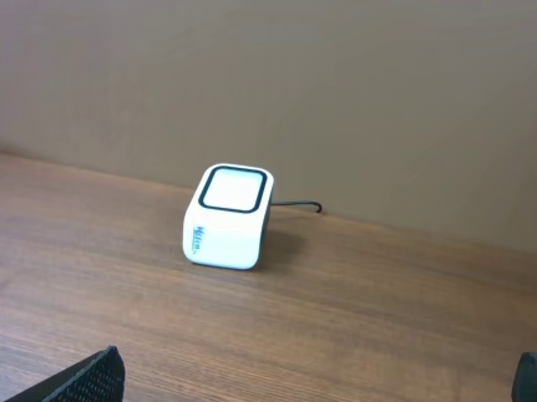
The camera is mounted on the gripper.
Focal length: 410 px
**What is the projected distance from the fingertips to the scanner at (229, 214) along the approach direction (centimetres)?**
approximately 35.1cm

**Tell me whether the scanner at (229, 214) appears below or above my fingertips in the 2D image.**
above

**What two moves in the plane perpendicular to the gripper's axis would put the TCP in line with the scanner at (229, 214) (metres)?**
0.104m left, 0.112m down

